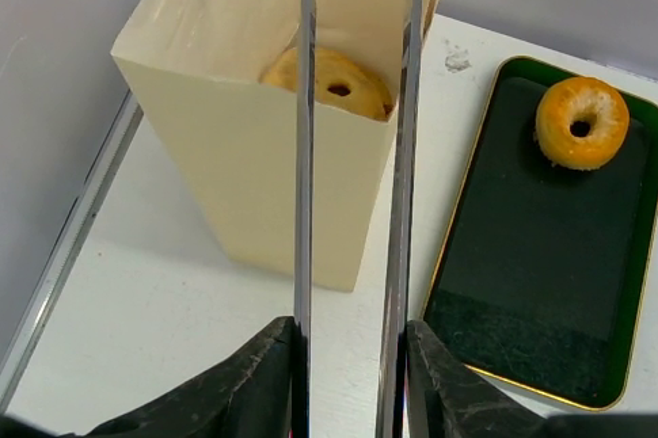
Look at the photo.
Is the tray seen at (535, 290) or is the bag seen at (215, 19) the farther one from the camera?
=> The more distant is the tray.
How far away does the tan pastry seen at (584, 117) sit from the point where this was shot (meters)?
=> About 0.502 m from the camera.
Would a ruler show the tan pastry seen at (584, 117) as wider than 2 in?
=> yes
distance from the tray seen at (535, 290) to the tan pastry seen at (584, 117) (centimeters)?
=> That's roughly 17.5 cm.
